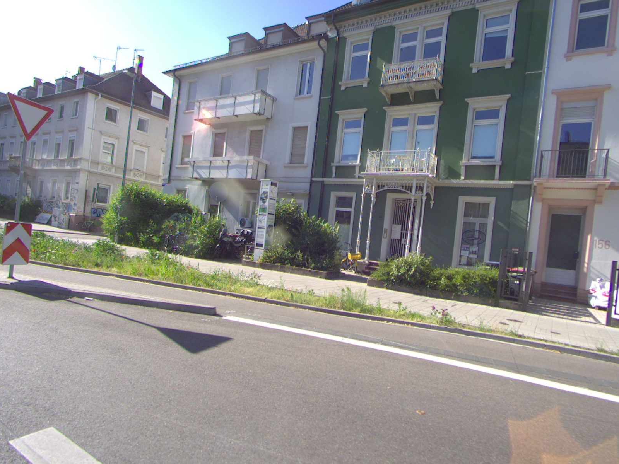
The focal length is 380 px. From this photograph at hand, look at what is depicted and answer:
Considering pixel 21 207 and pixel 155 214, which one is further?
pixel 21 207

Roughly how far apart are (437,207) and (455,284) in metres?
5.67

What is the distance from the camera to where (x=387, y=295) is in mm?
10837

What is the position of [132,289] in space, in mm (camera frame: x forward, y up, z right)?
(8311, -1180, -3804)

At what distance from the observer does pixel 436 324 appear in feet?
24.4

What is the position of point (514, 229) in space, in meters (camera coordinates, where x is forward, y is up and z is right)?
(14.36, 0.11, 7.84)

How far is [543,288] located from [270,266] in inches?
409

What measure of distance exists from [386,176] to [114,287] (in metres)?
11.3

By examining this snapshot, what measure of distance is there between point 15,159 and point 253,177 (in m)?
30.1

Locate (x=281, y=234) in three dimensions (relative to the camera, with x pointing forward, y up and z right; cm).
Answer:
(1599, -11, -114)

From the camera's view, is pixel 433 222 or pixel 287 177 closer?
pixel 433 222

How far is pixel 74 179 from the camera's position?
111ft

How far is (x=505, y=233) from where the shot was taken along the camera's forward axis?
1462 cm

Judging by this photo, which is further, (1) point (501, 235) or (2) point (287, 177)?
(2) point (287, 177)

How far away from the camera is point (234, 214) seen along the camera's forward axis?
22.9m

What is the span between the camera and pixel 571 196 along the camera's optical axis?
1352 centimetres

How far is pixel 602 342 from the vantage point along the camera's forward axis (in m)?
7.23

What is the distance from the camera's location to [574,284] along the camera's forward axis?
45.6 feet

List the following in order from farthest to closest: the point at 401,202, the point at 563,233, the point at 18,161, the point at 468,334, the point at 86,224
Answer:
the point at 18,161 > the point at 86,224 > the point at 401,202 > the point at 563,233 > the point at 468,334

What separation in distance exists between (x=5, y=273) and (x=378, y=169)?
42.5 feet

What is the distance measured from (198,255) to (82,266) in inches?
259

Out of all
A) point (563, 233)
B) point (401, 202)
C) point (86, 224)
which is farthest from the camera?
point (86, 224)

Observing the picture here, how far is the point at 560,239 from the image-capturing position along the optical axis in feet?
46.8
